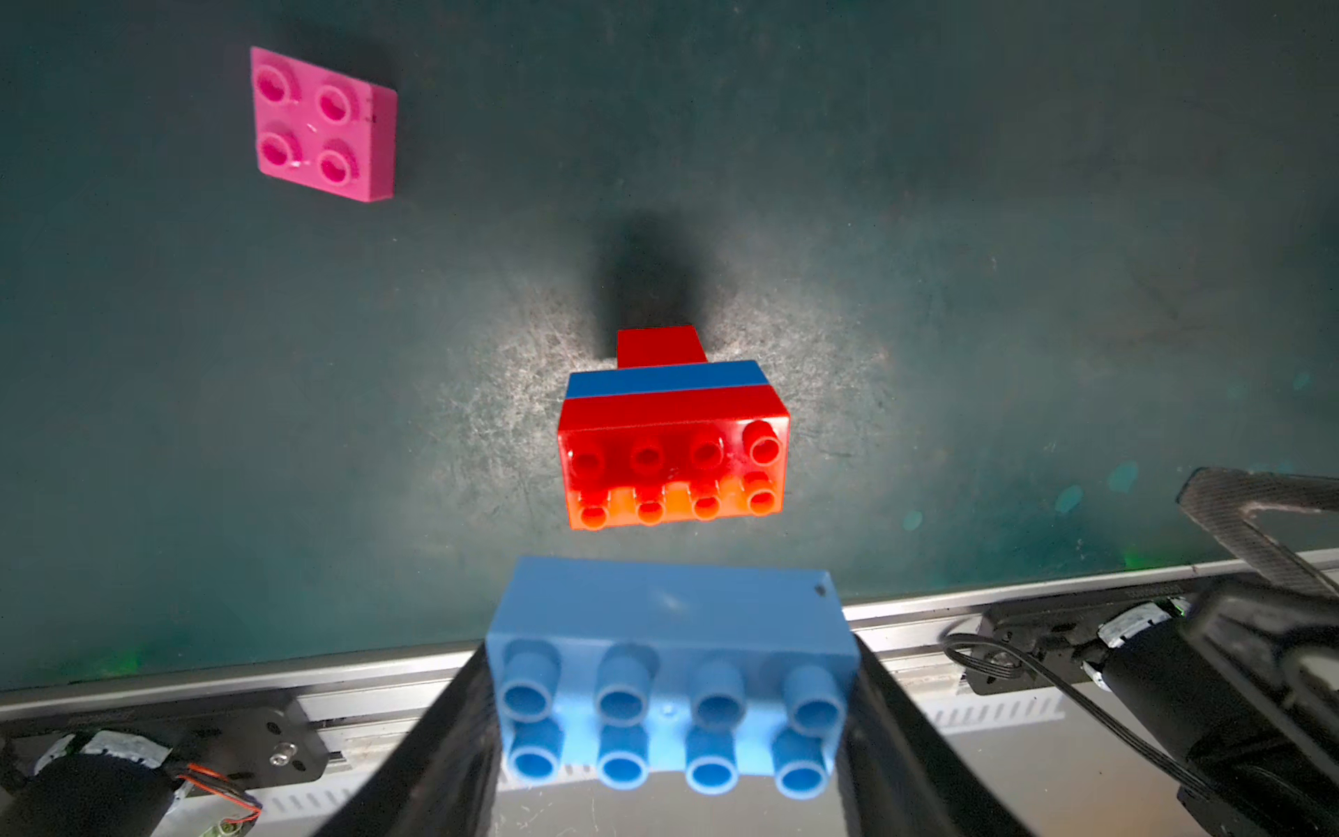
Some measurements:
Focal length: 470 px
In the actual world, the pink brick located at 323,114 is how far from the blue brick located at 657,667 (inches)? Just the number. 6.5
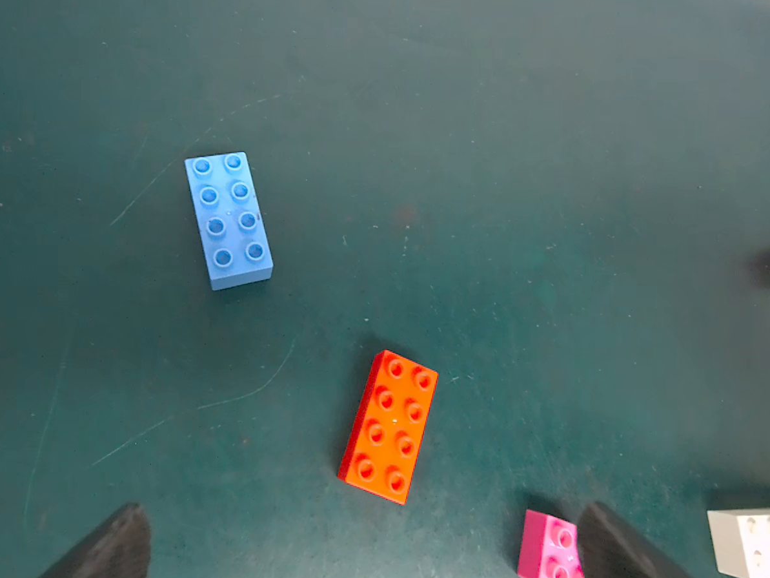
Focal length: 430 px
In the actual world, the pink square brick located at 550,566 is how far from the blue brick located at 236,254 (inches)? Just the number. 8.4
